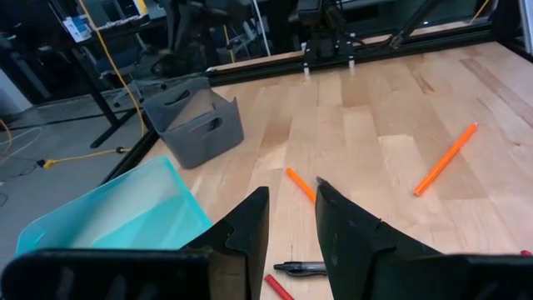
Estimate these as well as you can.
Relative to the orange pencil at pixel [460, 142], is a leftward gripper move in the camera view a move toward or away from it?
Away from

Shove the orange pencil at pixel [460, 142] away from the pen at pixel [301, 269]: does it go right or left in this picture?
Right

